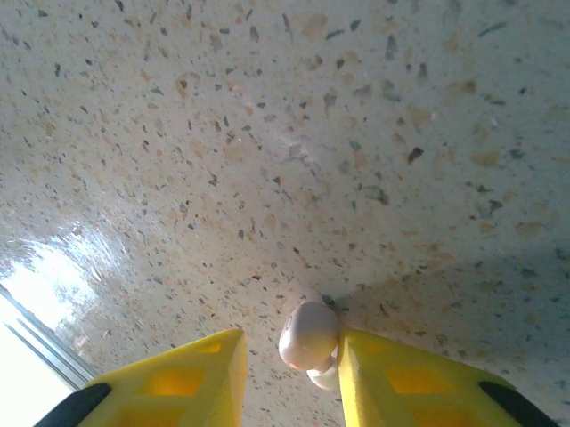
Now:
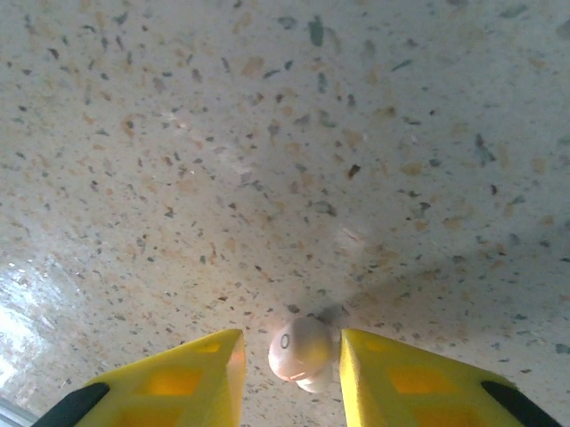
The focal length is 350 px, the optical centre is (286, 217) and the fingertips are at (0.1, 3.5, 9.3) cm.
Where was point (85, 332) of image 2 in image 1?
[127, 289]
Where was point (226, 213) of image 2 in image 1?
[270, 187]
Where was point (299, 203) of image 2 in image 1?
[348, 185]
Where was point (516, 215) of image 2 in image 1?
out of view
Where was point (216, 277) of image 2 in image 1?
[253, 255]
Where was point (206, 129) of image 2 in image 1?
[258, 94]
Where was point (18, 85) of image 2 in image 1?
[86, 38]
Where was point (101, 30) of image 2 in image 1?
out of view
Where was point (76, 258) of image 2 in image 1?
[124, 216]
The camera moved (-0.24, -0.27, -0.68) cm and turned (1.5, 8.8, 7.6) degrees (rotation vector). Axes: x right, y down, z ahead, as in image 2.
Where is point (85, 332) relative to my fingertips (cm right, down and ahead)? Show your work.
Same point in image 1: (127, 289)
Lens distortion: small
With the camera's turn undone = (127, 289) rotated by (-1.5, -8.8, -7.6) degrees = (69, 331)
Parallax in x = 69 - 85 = -16 px
Pixels from centre = 69 - 286 = -217 px
Depth = (focal length × move right - pixels from centre × move ahead) / parallax = (350 × (-0.24) - (-217) × (-0.68)) / (-16) = (-84 - 147.56) / (-16) = -231.56 / (-16) = 14.5 cm
Right of the camera = (x - centre x) × depth / focal length = (85 - 286) × 14.5 / 350 = -8.3 cm
Down from the camera = (y - centre y) × depth / focal length = (332 - 217) × 14.5 / 350 = 4.8 cm
From the fingertips = (right, down, depth) - fingertips = (-8.3, 4.8, 14.5) - (0.1, 3.5, 9.3) = (-8.4, 1.3, 5.2) cm
Would the fingertips close on that exact spot? no
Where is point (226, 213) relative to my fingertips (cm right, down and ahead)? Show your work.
Same point in image 1: (270, 187)
Lens distortion: small
With the camera's turn undone = (270, 187) rotated by (-1.5, -8.8, -7.6) degrees = (212, 202)
Parallax in x = 212 - 226 = -14 px
Pixels from centre = 212 - 286 = -74 px
Depth = (focal length × move right - pixels from centre × move ahead) / parallax = (350 × (-0.24) - (-74) × (-0.68)) / (-14) = (-84 - 50.32) / (-14) = -134.32 / (-14) = 9.6 cm
Right of the camera = (x - centre x) × depth / focal length = (226 - 286) × 9.6 / 350 = -1.6 cm
Down from the camera = (y - centre y) × depth / focal length = (213 - 217) × 9.6 / 350 = -0.1 cm
From the fingertips = (right, down, depth) - fingertips = (-1.6, -0.1, 9.6) - (0.1, 3.5, 9.3) = (-1.7, -3.6, 0.3) cm
Would the fingertips close on that exact spot? no
